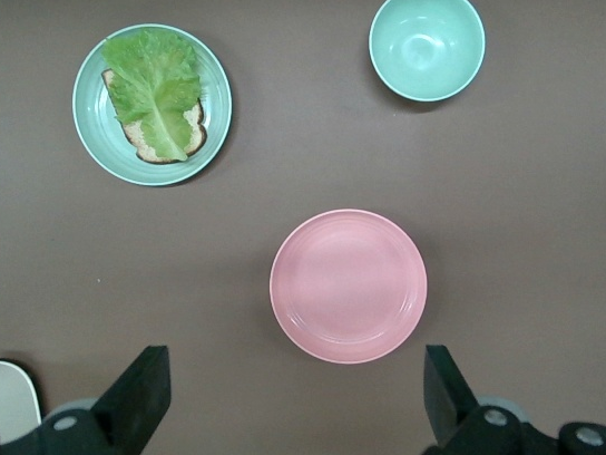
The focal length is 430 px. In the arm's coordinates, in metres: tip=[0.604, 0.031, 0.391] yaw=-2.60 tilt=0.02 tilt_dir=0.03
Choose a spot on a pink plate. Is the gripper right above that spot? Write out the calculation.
Pink plate: pixel (348, 279)
Where the gripper would land: (323, 217)
Error right in the image ≈ 0.029 m
Error up in the image ≈ -0.083 m
Image right, in the arm's axes = (cos(yaw), sin(yaw)) = (cos(-2.60), sin(-2.60)) = (-0.857, -0.516)
Image up, in the arm's axes = (-sin(yaw), cos(yaw)) = (0.516, -0.857)
Move = error right × image right + error up × image up = 0.029 × (-0.857, -0.516) + (-0.083) × (0.516, -0.857) = (-0.068, 0.056) m
Goal = tip + move = (0.604, 0.031) + (-0.068, 0.056) = (0.536, 0.087) m
Distance to move = √((-0.068)² + 0.056²) = 0.088 m
Lined up (within 0.02 m)? 0.088 ≥ 0.02, so no
